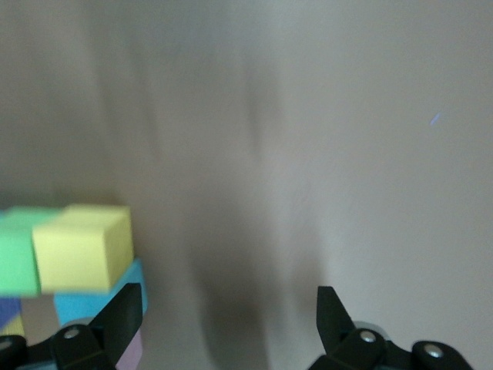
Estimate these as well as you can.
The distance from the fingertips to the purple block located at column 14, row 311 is 12.5 inches.
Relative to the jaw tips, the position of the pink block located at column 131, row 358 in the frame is lower.
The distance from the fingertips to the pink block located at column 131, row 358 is 9.9 inches.
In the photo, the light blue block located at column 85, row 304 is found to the left of the gripper.
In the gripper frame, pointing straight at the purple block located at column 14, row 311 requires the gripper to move down.
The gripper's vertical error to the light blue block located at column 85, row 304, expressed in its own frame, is 2.2 inches down.
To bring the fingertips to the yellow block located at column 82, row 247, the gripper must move 5.4 inches to the left, 0.1 inches up and 3.8 inches forward.
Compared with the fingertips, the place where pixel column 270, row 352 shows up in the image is lower.
